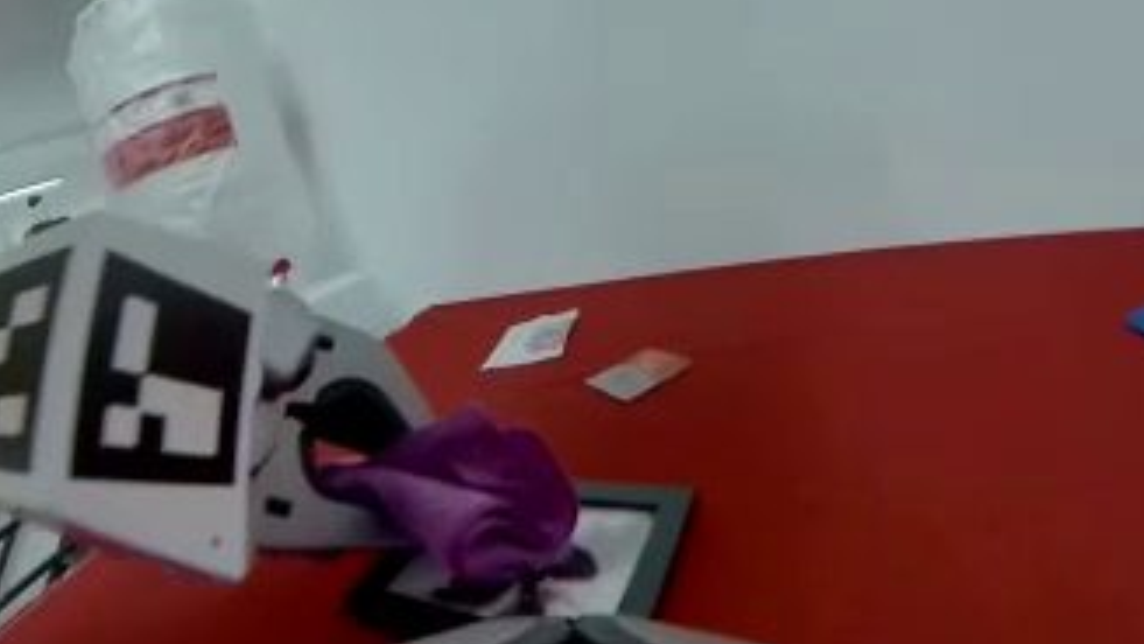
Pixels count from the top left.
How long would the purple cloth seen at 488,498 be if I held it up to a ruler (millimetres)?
About 93 mm

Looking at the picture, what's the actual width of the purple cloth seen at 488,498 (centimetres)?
About 5.9 cm

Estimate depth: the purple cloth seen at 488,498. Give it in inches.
About 8.2 in

